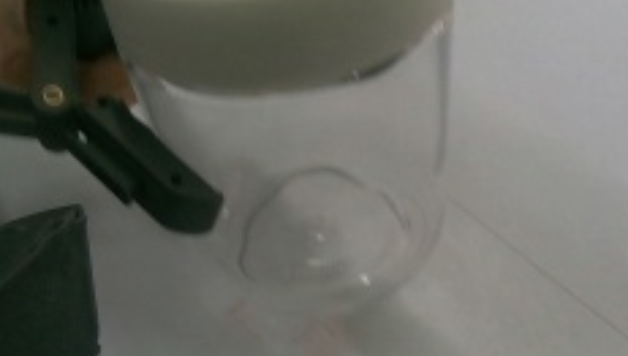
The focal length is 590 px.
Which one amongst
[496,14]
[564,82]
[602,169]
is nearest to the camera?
[602,169]

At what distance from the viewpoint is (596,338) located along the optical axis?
0.735ft

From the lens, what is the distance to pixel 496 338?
23.1cm

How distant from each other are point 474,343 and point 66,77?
0.573ft

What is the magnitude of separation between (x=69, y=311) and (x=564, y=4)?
40.7cm

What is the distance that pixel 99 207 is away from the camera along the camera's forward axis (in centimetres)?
32.2

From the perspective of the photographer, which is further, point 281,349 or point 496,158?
point 496,158

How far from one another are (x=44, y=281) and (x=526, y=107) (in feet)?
0.99

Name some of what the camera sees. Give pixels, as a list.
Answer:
- jar (327,191)

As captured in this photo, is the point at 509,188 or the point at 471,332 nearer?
the point at 471,332

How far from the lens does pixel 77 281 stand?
0.08 metres

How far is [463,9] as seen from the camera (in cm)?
41.6

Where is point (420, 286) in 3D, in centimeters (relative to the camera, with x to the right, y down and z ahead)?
(4.6, 4.7, 25.4)

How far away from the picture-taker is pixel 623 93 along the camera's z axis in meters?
0.33

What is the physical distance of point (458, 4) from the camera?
0.42 metres

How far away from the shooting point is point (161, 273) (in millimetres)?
282

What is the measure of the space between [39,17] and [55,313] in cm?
10.9

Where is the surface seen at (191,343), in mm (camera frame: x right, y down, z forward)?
(-52, 71, 251)
